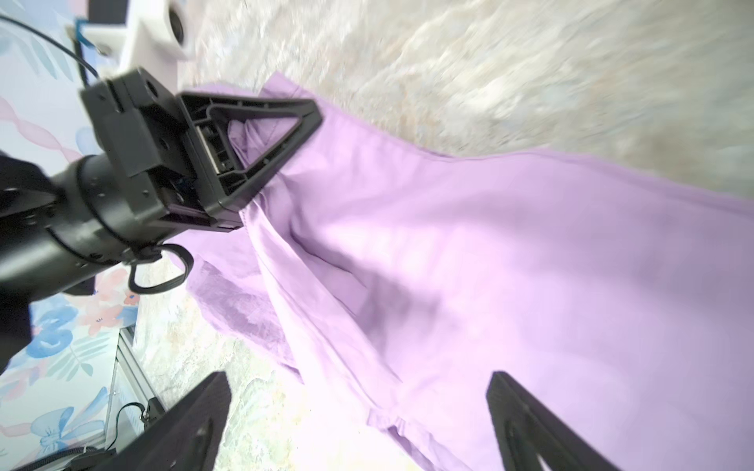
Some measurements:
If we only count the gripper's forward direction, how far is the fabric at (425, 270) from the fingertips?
9.4 centimetres more.
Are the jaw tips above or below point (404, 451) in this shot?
In the shot, the jaw tips are above point (404, 451).
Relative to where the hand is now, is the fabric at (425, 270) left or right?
Looks like right.
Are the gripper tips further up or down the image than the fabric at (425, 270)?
In the image, the gripper tips appear further down.
